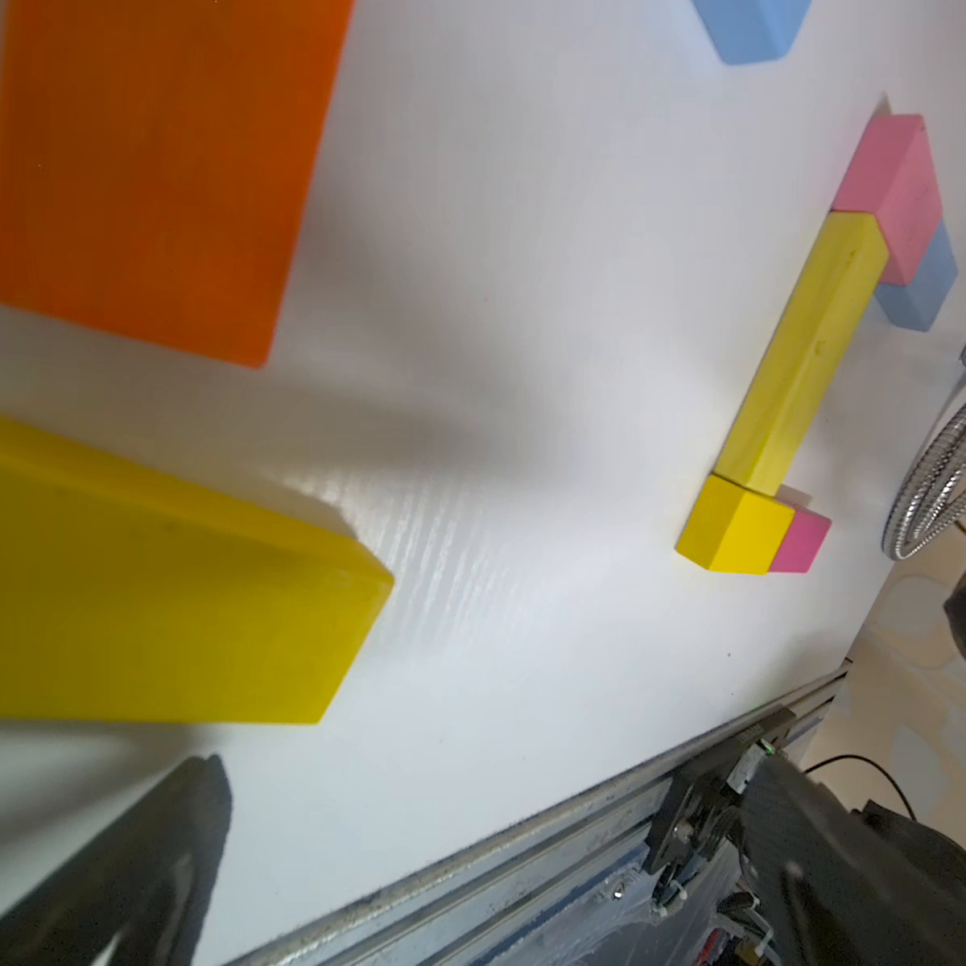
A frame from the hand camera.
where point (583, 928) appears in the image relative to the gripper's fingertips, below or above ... below
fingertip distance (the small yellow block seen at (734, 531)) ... 13.4 cm
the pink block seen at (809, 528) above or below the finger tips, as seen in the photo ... above
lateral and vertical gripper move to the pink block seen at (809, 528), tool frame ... right 14.6 cm / down 4.1 cm
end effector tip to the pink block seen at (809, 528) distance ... 21.3 cm
